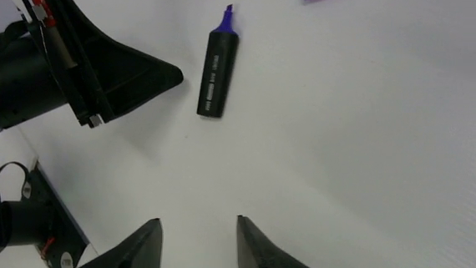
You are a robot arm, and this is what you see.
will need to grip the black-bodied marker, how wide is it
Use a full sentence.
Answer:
In reality, the black-bodied marker is 1 in wide.
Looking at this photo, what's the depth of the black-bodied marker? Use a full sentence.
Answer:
Looking through the camera, the black-bodied marker is about 11 in away.
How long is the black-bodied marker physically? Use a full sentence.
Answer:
Judging from the image, the black-bodied marker is about 4 in long.
